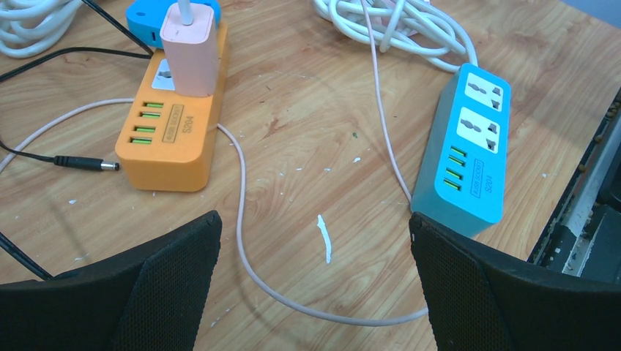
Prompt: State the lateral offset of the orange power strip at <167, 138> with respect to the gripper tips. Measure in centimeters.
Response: Left by 9.0 cm

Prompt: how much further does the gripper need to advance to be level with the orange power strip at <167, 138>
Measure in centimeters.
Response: Approximately 5.7 cm

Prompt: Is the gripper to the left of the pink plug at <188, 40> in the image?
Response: No

